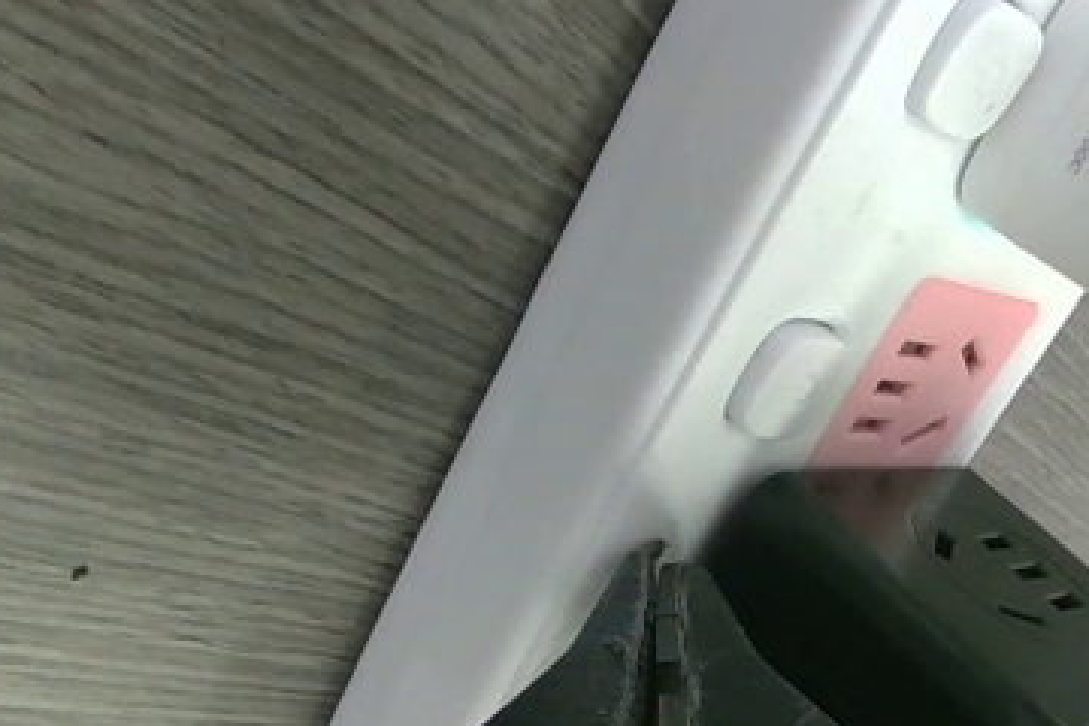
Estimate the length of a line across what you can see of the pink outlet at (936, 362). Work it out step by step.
Real size ≈ 3.0 cm
Edges: (869, 468), (981, 292)
Size in pixels = √((981 − 869)² + (468 − 292)²) = 209 px
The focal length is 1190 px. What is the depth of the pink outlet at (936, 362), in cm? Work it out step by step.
Depth = focal length × real size / size in pixels = 1190 × 3.0 / 209 = 17.1 cm
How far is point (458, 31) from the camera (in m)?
0.123
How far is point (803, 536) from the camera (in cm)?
15.4
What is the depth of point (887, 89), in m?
0.127
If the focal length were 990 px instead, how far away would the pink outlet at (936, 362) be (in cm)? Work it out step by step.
Depth = focal length × real size / size in pixels = 990 × 3.0 / 209 = 14.2 cm
